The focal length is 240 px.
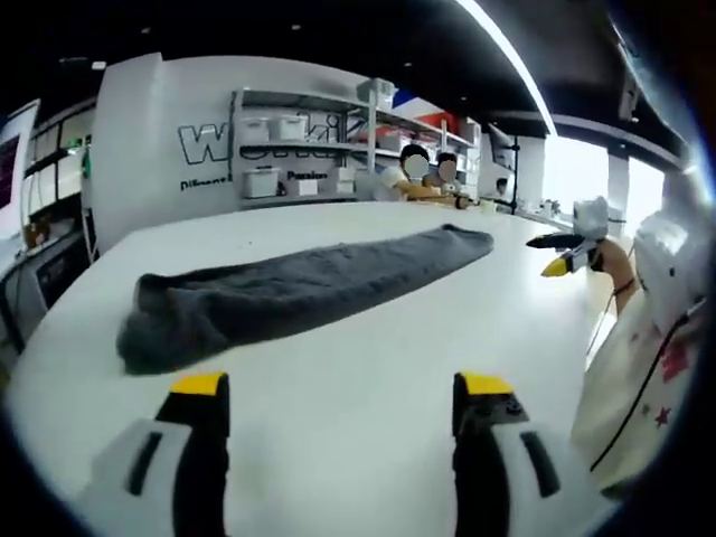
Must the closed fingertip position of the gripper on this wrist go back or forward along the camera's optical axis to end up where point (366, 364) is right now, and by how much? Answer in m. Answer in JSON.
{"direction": "forward", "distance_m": 0.061}

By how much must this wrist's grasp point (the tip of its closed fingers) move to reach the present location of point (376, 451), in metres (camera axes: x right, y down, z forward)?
(0.018, 0.059, -0.015)

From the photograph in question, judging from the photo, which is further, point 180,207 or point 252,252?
point 180,207

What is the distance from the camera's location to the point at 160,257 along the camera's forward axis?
1.315 feet

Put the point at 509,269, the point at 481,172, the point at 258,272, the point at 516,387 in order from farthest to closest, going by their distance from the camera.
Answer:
the point at 481,172 > the point at 509,269 > the point at 258,272 > the point at 516,387

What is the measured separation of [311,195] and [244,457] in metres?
2.518

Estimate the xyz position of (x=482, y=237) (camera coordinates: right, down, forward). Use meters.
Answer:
(0.351, -0.081, 0.554)

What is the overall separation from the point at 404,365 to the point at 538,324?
19.9 centimetres

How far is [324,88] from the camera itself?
7.995ft

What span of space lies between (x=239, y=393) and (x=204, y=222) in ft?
2.811

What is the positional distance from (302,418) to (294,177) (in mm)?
2727

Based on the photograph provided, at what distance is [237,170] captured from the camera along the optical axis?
6.972ft

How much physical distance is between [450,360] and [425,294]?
0.426 feet

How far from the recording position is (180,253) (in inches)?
17.04

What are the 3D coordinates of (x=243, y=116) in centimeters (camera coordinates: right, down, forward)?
(-119.5, -168.4, 202.3)

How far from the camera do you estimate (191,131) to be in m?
1.695

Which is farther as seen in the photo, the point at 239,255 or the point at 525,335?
the point at 239,255

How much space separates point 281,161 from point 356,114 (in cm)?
127.4

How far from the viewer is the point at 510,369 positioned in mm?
164

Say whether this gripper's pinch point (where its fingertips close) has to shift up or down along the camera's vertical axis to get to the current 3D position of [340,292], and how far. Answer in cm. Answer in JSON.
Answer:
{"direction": "up", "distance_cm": 2.4}

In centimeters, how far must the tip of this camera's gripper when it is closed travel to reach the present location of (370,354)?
8.0

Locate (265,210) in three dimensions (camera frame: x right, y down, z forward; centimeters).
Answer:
(-38.5, -26.0, 99.6)

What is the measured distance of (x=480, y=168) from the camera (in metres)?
4.433

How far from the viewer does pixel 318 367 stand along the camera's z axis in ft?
0.588

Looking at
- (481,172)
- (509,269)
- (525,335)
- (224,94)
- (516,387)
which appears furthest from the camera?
(481,172)

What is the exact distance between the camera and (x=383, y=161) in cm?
301.6

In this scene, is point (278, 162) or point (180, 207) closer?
point (180, 207)
